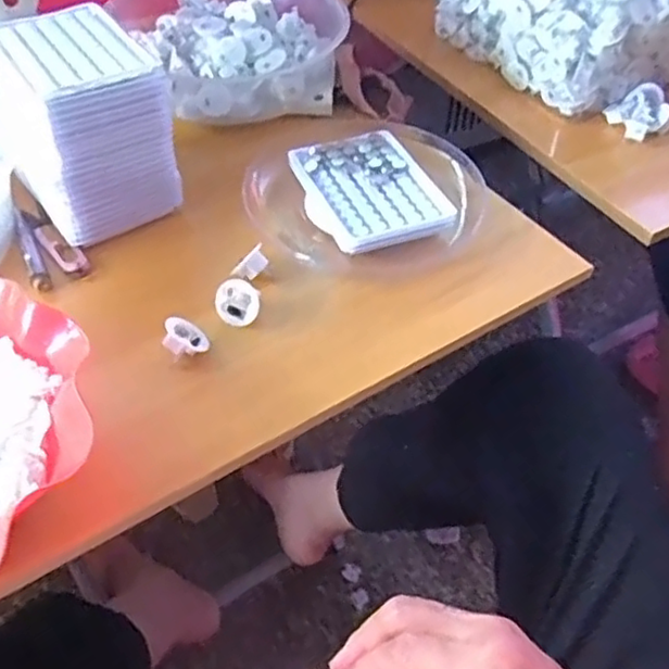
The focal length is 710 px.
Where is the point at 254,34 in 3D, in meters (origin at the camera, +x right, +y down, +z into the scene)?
(-0.078, -0.294, 0.686)

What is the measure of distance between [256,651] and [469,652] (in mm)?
646

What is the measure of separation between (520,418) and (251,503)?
1.916ft

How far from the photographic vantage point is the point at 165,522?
3.143 feet

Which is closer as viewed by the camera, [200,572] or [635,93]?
[635,93]

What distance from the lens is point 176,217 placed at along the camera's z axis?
1.934 feet

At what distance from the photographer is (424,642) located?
1.055 ft

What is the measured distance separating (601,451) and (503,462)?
0.266 ft

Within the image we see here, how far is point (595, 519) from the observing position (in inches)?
20.24

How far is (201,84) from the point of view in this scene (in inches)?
25.74

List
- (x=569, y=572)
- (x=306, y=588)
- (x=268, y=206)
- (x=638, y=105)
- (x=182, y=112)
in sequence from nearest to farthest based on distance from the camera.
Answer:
(x=569, y=572)
(x=268, y=206)
(x=182, y=112)
(x=638, y=105)
(x=306, y=588)

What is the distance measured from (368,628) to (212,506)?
2.268 ft

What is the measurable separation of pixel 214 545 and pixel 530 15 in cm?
77.5

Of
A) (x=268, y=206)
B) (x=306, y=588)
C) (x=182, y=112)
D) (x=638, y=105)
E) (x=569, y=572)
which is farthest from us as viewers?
(x=306, y=588)

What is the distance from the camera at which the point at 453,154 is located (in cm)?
62.2

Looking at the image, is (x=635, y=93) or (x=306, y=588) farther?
(x=306, y=588)

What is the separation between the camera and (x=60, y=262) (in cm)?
53.5

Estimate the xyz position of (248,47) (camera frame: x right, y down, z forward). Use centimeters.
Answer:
(-8.4, -27.9, 68.0)

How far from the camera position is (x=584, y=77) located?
724 mm

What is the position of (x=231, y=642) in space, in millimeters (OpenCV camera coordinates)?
(-127, 382, 883)

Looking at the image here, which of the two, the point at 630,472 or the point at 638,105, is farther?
the point at 638,105

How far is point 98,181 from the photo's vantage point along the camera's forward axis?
0.525 m

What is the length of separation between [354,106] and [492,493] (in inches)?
15.04
